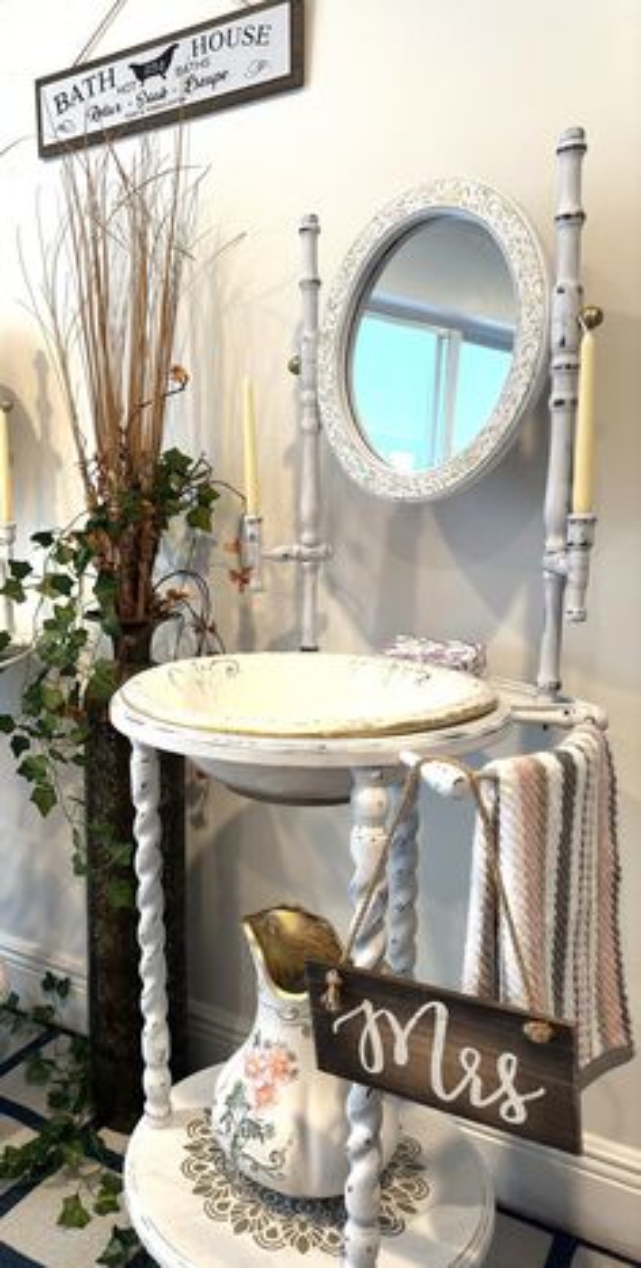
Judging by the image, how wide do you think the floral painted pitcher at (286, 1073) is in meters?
0.19 m.
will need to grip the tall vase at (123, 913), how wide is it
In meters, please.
0.13 m.
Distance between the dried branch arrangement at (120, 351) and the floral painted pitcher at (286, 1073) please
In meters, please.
0.97 m.
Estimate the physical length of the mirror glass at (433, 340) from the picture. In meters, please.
0.38 m.
